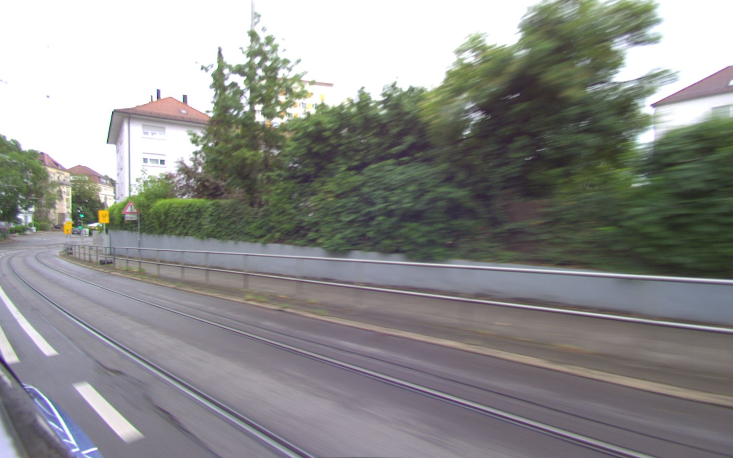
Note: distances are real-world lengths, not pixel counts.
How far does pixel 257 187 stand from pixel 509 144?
9.18 m

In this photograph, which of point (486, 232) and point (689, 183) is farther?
point (486, 232)

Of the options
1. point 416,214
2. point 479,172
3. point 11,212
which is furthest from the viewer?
point 11,212

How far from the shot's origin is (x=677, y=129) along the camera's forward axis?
6.03m

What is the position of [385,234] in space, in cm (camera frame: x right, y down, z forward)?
(60, 15, 920)

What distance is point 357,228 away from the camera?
32.5 ft

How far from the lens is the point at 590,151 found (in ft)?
23.4

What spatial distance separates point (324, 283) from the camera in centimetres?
1030

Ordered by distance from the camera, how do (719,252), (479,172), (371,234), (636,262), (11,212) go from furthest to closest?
(11,212), (371,234), (479,172), (636,262), (719,252)

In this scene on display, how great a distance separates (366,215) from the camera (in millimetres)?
9632

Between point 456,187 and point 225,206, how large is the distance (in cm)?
997

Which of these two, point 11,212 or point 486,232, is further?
point 11,212

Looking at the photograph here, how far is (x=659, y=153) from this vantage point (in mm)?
5912

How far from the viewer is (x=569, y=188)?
7177 mm

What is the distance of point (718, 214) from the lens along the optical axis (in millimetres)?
5356

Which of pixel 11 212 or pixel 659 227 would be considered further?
pixel 11 212

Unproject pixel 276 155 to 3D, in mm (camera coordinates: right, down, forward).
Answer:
(-2951, -2431, 13294)

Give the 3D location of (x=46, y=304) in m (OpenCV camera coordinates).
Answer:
(-6.86, 1.63, 8.31)

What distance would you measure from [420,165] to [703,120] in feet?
16.2

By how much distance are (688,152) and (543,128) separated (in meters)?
2.10

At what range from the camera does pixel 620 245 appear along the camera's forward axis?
6.17m

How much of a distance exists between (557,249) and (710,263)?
2037mm

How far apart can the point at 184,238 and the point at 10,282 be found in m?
6.06
